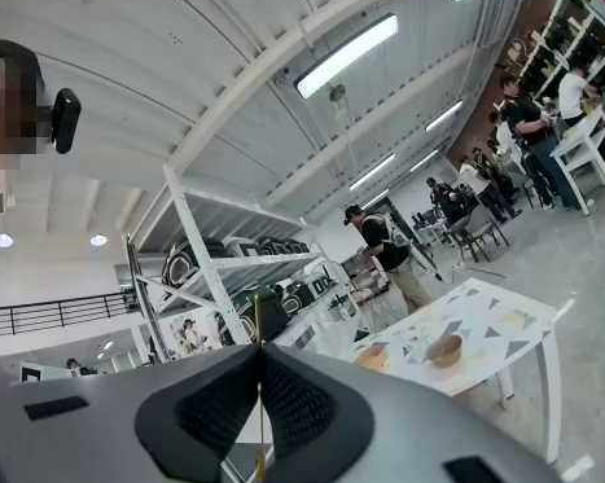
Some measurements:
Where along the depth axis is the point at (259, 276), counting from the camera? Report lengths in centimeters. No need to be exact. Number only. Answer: 151
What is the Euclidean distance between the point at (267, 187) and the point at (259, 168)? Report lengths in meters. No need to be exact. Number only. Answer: 0.56
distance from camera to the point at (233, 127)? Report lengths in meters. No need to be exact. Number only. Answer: 1.84
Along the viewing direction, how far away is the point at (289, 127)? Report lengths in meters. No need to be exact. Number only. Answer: 2.33
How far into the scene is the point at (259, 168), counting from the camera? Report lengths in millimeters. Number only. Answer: 2717
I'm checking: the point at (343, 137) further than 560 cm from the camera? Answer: no
